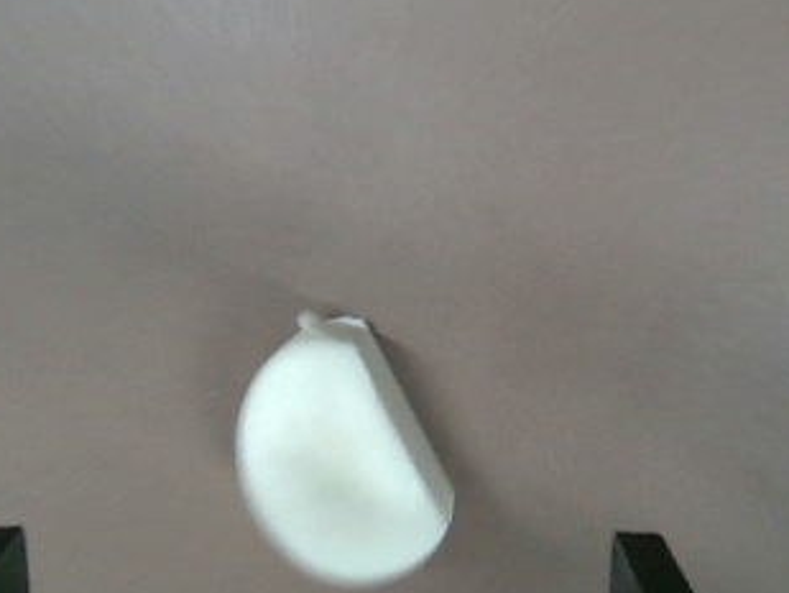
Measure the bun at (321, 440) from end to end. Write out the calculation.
Real size ~ 6.5 cm
Edges: (275, 353), (394, 579)
Size in pixels = sqrt((394 - 275)**2 + (579 - 353)**2) = 255 px
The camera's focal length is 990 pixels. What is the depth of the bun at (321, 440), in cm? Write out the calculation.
Distance = focal length * real size / size in pixels = 990 * 6.5 / 255 = 25.2 cm
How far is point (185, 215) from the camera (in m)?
0.264
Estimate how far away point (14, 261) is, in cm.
27.0
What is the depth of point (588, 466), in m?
0.259
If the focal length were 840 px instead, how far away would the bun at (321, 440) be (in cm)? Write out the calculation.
Distance = focal length * real size / size in pixels = 840 * 6.5 / 255 = 21.4 cm
